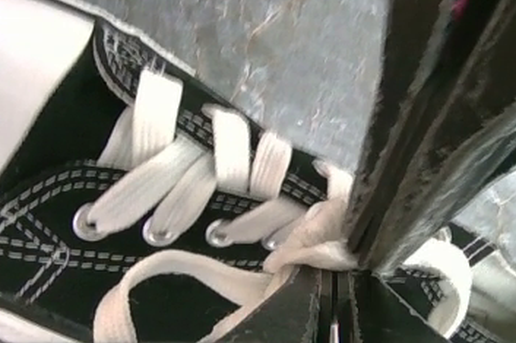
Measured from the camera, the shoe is 13.7 cm away.
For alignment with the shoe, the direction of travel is left.
